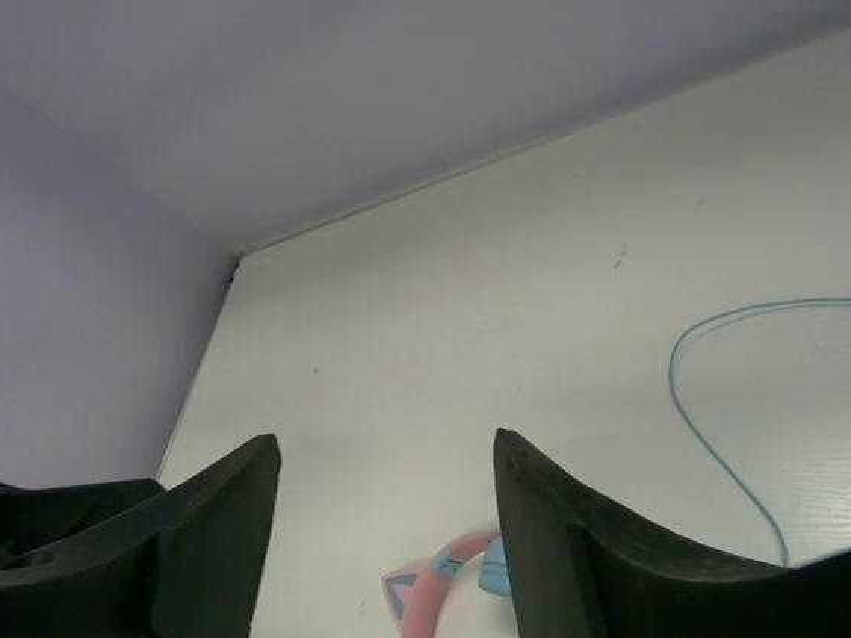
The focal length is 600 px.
1. In this view, are the fingertips located to the left of the light blue ear cup at x=492, y=581?
yes
2. Does the cat ear at x=398, y=582 fall inside a 70 cm radius around the gripper's fingertips?
yes
